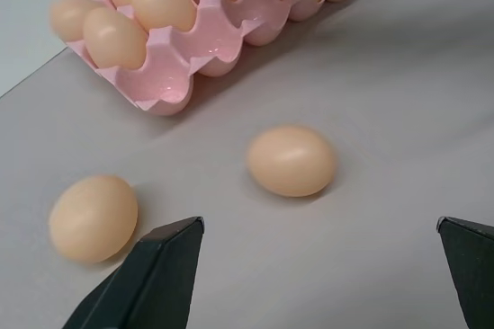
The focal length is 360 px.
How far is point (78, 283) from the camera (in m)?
0.19
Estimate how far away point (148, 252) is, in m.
0.07
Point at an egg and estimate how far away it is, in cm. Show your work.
Location: (94, 215)
Endpoints: (93, 177), (93, 262)
Size in the image = 262 - 177 = 85 px
Physical size ≈ 4.5 cm
Depth = focal length × physical size / size in the image = 360 × 4.5 / 85 = 19.1 cm
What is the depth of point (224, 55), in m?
0.25
